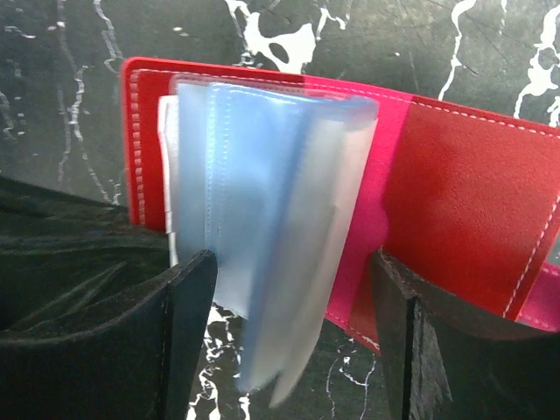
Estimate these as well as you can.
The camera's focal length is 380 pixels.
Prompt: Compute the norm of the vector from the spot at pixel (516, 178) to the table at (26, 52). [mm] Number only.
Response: 204

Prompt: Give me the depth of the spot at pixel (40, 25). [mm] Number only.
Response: 172

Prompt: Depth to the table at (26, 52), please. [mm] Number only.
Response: 179

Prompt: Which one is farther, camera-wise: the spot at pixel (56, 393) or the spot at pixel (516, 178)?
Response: spot at pixel (516, 178)

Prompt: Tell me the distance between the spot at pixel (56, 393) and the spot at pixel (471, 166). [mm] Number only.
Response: 104

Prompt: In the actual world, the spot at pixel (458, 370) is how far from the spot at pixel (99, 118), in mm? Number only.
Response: 177

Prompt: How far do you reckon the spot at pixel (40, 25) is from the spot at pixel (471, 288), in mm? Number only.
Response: 200

